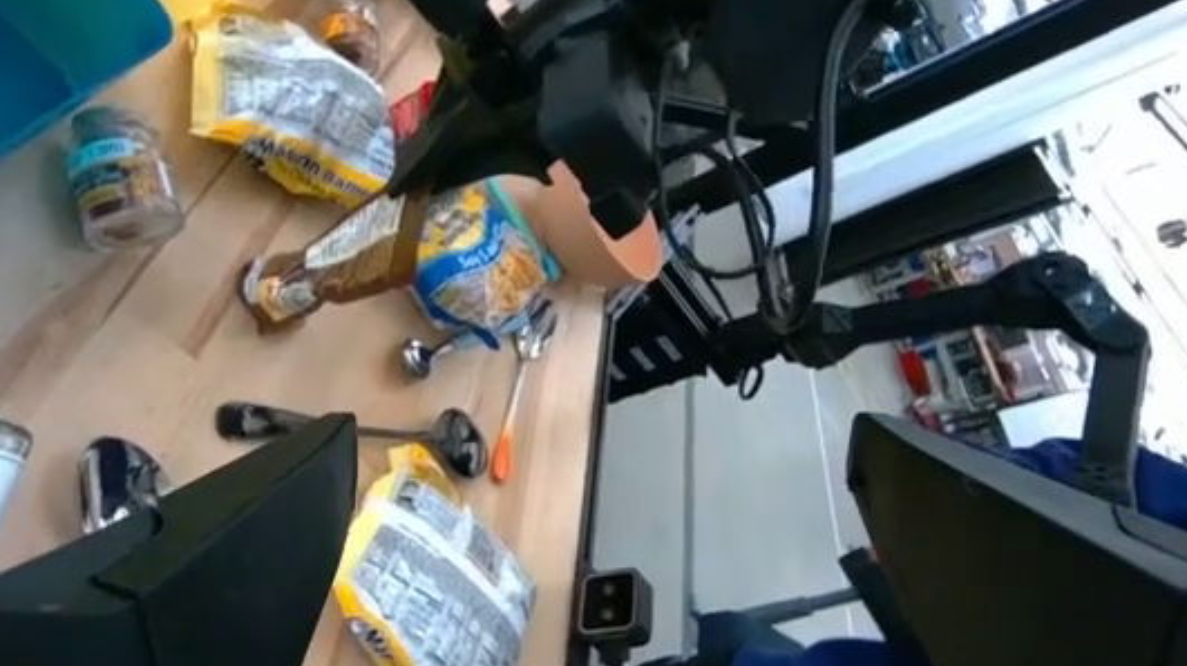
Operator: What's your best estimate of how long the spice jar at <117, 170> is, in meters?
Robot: 0.062 meters
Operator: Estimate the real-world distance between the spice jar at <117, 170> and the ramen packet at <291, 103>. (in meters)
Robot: 0.116 meters
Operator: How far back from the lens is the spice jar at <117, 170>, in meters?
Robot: 0.312 meters
